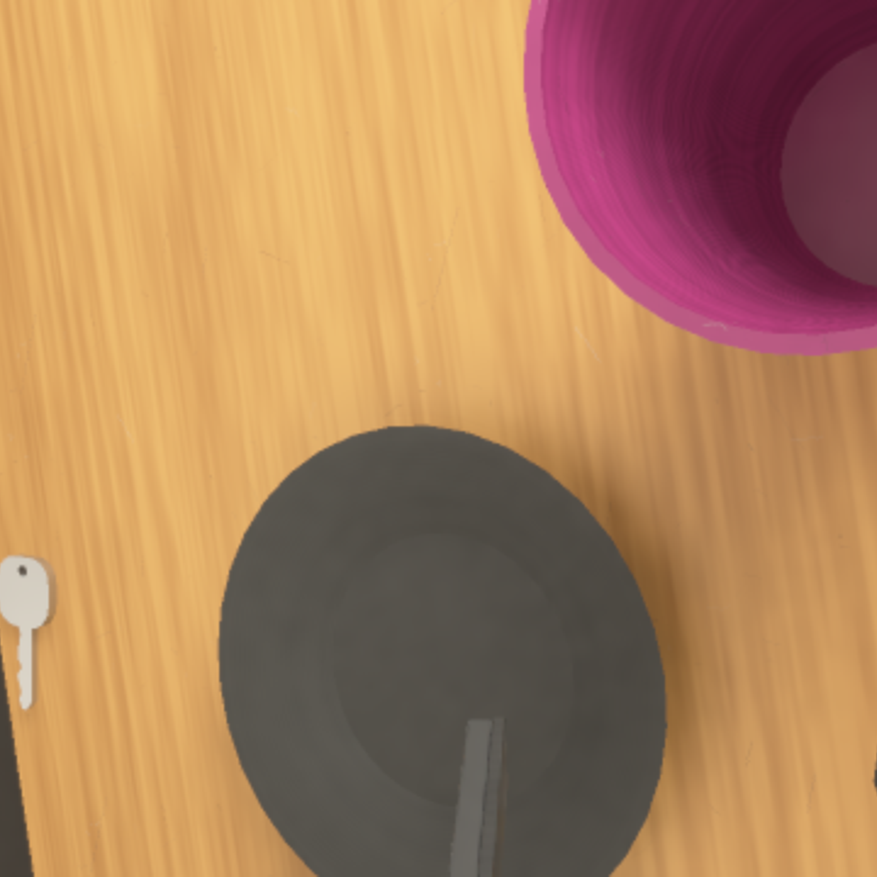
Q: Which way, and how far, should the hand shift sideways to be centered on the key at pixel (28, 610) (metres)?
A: Just about 0.20 metres left.
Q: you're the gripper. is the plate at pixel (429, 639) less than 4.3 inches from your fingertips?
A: no
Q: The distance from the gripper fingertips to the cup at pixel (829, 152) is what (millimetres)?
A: Around 165 millimetres, I'd say.
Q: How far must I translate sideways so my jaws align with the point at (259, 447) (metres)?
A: 0.11 metres left, roughly.
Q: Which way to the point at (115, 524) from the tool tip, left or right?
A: Confirmed: left.
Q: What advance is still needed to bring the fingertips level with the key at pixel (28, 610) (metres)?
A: 0.21 metres from the fingertips.
